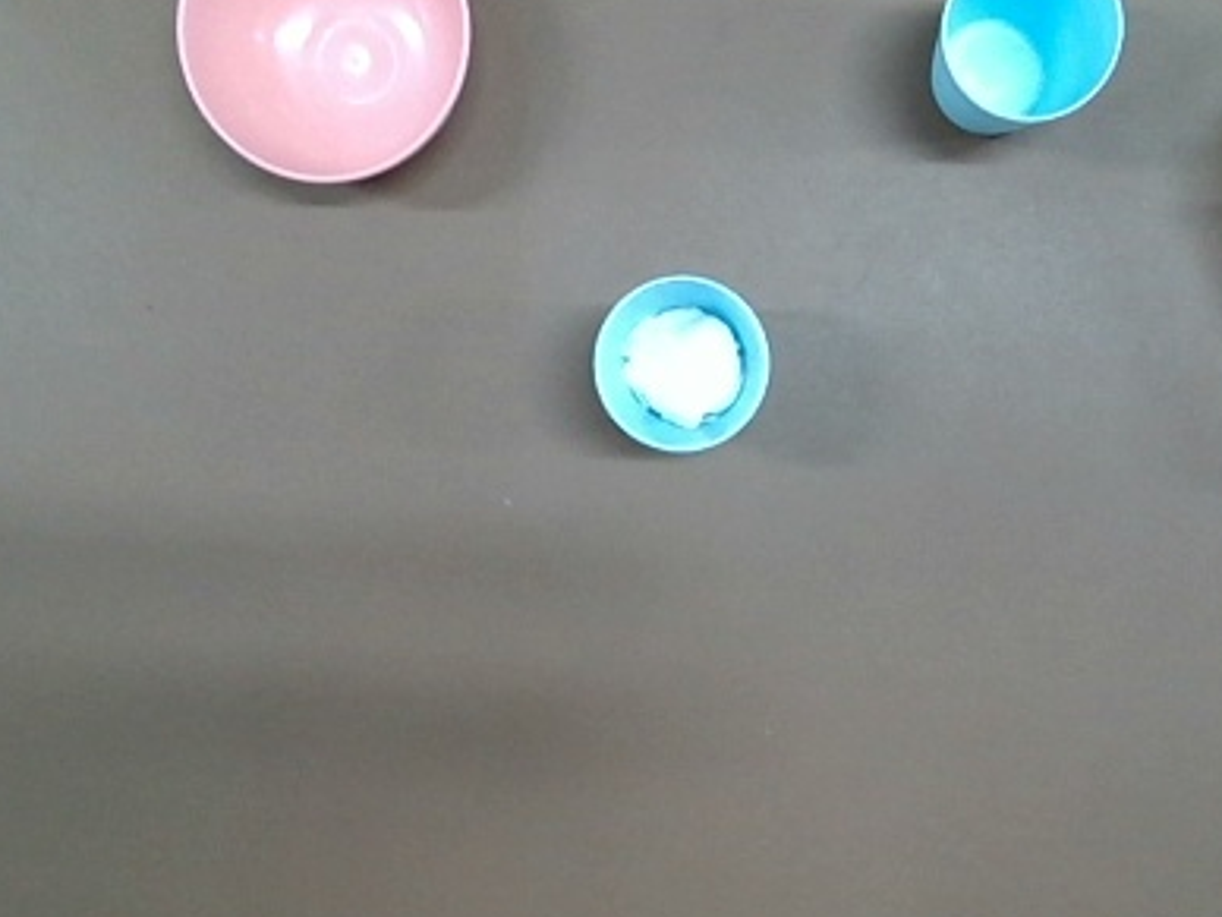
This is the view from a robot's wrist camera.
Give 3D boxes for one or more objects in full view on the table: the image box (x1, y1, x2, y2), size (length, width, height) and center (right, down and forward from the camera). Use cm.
1. small blue bowl: [595, 274, 772, 454]; [8.0, 7.8, 5.7]; [3.4, -4.5, 58.3] cm

